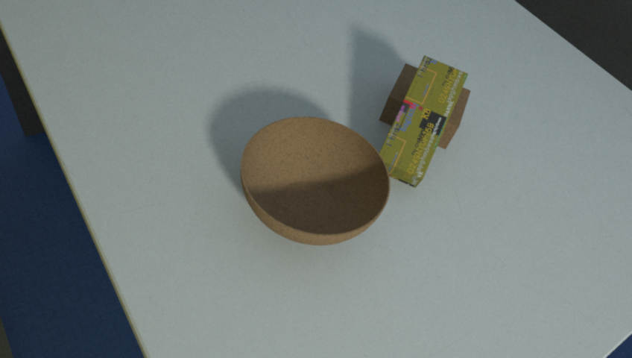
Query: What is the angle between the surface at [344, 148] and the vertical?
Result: ~26°.
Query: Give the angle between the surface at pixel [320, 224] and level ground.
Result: ~1°.
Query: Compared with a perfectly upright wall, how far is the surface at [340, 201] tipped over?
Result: ~56°.
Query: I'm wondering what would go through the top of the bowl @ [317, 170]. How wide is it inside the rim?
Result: ~12 centimeters.
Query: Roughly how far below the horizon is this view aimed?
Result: ~50°.
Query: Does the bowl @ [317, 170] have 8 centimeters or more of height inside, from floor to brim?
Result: No.
